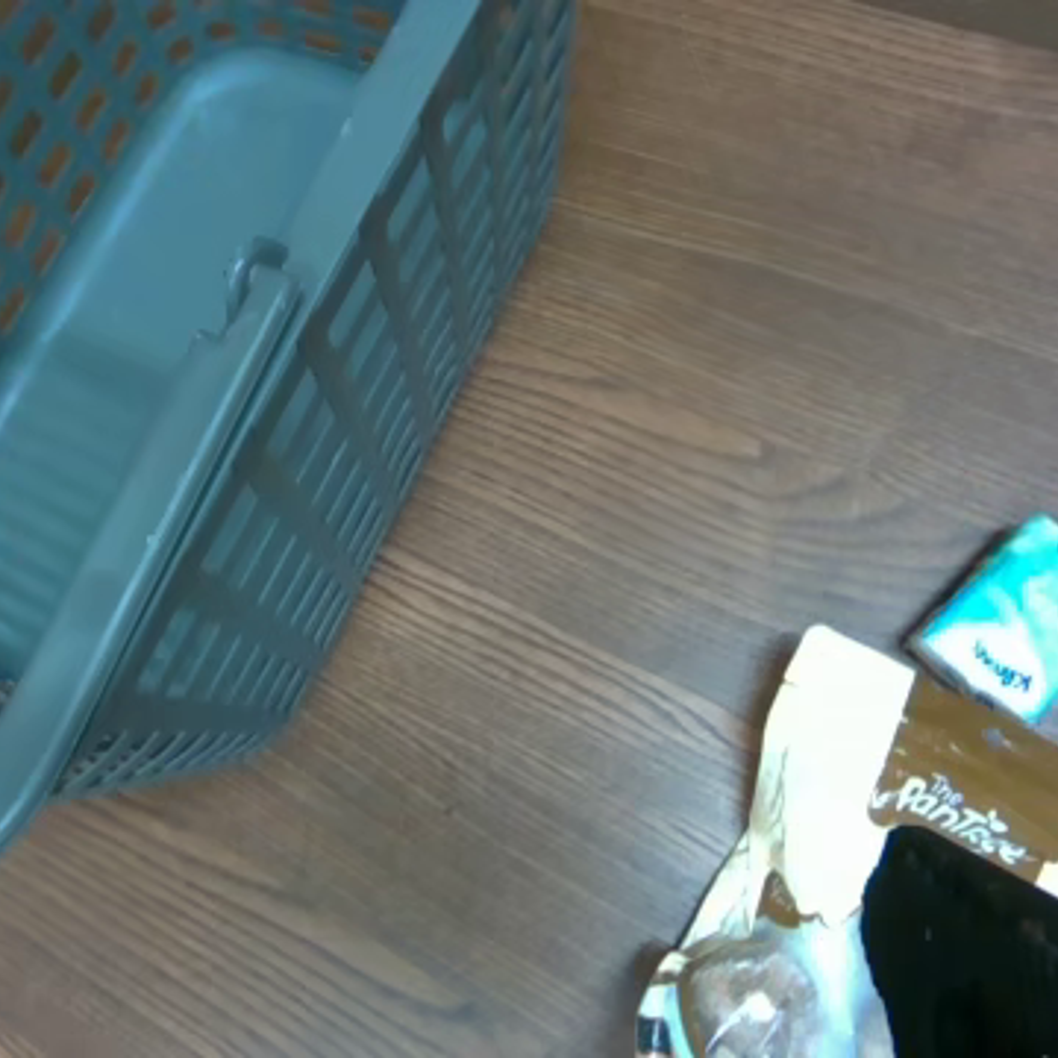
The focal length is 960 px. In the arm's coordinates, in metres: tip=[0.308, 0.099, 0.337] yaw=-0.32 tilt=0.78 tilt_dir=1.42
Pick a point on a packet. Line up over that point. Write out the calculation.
Packet: at (891, 753)
Going straight down, the gripper lands at: (526, 843)
Offset right in the image ≈ 0.140 m
Offset up in the image ≈ 0.033 m
Image right, in the arm's axes = (cos(yaw), sin(yaw)) = (cos(-0.32), sin(-0.32)) = (0.949, -0.315)
Image up, in the arm's axes = (-sin(yaw), cos(yaw)) = (0.315, 0.949)
Move = offset right · image right + offset up · image up = 0.140 · (0.949, -0.315) + 0.033 · (0.315, 0.949) = (0.143, -0.013) m
New position = tip + move = (0.308, 0.099) + (0.143, -0.013) = (0.451, 0.086) m
Distance to move = √(0.143² + (-0.013)²) = 0.144 m
Already lined up (within 0.02 m)? 0.144 ≥ 0.02, so no
